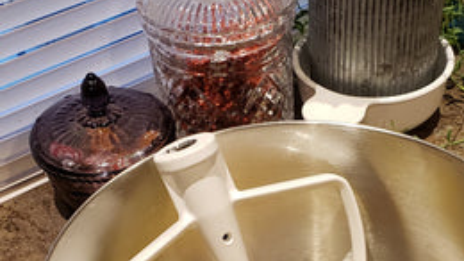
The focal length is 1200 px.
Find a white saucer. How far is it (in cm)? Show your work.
Position in the image: (372, 106)
Edge pixels: (302, 97), (441, 99)
Span in the image = √((441 − 302)² + (99 − 97)²) = 139 px
Physical span ≈ 10.7 cm
Depth = focal length × physical span ÷ span in the image = 1200 × 10.7 ÷ 139 = 92.4 cm
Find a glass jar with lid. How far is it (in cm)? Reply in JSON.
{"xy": [220, 42], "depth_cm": 86.0}
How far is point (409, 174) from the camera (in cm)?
80.5
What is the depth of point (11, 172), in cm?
94.2
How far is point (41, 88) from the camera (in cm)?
93.3
